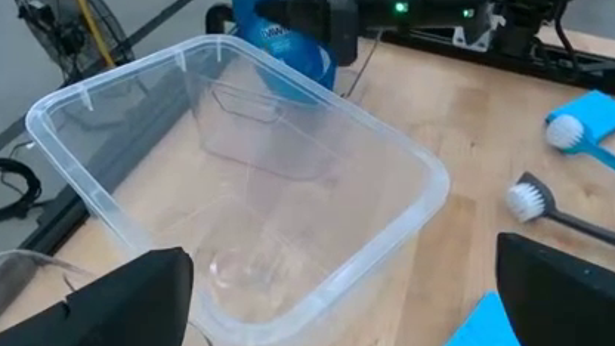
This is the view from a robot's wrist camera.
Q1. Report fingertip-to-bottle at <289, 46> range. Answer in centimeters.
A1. 42.0

